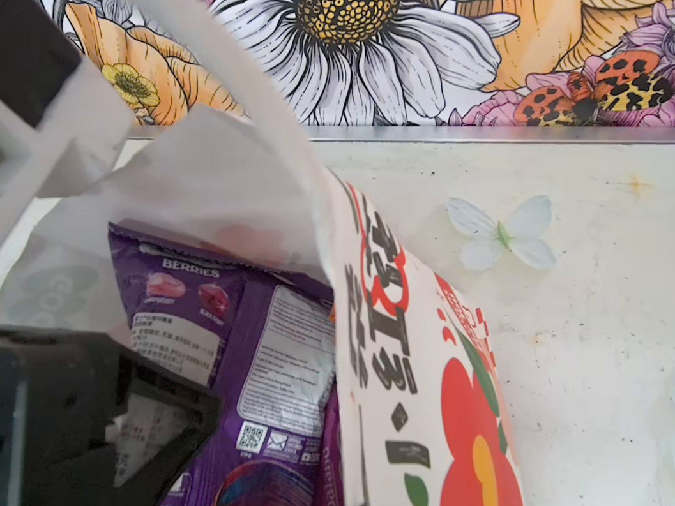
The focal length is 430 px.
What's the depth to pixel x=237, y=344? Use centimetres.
around 18.9cm
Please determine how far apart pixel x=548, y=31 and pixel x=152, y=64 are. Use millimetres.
around 425mm
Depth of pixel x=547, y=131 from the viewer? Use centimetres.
around 49.1cm
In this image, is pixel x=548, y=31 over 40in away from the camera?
no
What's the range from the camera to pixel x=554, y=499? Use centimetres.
around 30.4cm
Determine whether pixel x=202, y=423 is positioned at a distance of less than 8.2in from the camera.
yes
